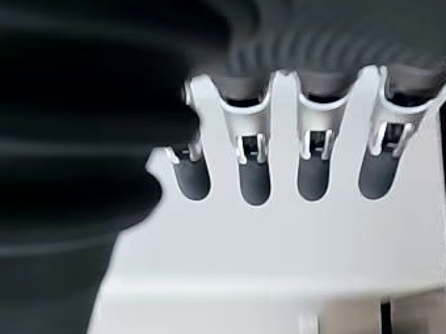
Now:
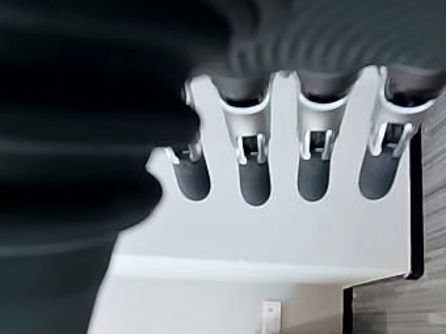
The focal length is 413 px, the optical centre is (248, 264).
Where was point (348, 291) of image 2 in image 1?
[385, 305]
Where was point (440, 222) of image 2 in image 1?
out of view
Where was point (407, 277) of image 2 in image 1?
out of view
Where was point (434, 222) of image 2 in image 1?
out of view
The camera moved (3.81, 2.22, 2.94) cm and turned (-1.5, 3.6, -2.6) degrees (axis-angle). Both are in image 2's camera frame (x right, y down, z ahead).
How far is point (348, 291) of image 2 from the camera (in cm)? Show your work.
Match in image 1: (385, 305)
Lens distortion: small
Without the rotation = (385, 305) rotated by (1.5, -3.6, 2.6) degrees = (355, 299)
Parallax in y = 299 - 291 = 8 px, too small to triangulate
Depth ≈ 179.1 cm
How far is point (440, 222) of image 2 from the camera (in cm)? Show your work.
Match in image 1: out of view, so can't triangulate
Depth ≈ 120.6 cm
